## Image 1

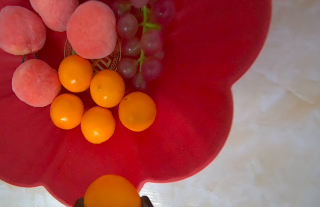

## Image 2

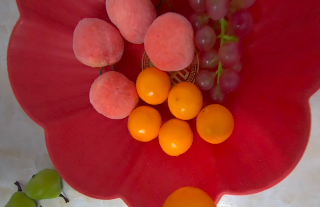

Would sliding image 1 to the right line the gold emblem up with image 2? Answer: Yes.
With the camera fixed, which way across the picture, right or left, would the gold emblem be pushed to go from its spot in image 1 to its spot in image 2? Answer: Right.
